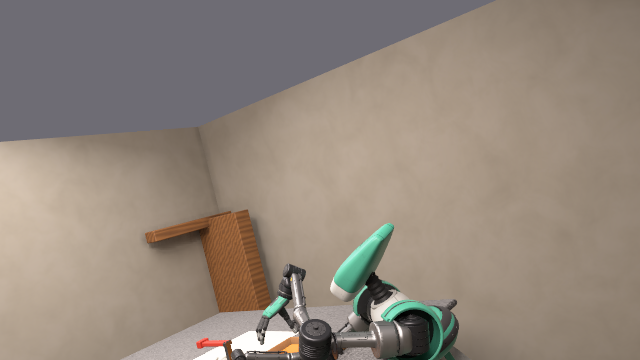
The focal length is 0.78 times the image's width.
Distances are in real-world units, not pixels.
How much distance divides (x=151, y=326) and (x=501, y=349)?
257.7cm

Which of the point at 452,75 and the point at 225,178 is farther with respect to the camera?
the point at 225,178

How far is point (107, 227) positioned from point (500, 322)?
9.452 feet

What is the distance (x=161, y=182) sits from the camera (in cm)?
426.1

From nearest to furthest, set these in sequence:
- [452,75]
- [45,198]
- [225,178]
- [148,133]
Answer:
[452,75], [45,198], [148,133], [225,178]

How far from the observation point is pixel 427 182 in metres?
3.393

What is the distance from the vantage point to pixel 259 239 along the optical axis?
4.422 m

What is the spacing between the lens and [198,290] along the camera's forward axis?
170.51 inches

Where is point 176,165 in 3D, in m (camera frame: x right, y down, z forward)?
(-1.258, -0.127, 4.414)

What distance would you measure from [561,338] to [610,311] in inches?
13.19

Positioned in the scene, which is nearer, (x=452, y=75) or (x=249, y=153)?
(x=452, y=75)

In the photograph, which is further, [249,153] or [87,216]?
[249,153]

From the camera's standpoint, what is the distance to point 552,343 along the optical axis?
10.029ft

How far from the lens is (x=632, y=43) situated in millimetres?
2599

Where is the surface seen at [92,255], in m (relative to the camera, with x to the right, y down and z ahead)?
(-1.663, 0.552, 3.682)

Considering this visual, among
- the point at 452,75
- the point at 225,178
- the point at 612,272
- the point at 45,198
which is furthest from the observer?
the point at 225,178

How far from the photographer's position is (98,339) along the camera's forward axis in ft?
11.793

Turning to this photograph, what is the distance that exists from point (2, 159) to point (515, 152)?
10.821ft

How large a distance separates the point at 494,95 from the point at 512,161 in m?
0.414

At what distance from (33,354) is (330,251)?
2139 mm

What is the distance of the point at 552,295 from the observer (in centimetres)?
301.6

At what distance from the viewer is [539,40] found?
9.376 feet

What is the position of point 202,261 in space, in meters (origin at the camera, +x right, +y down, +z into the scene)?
(-1.032, 0.716, 4.424)
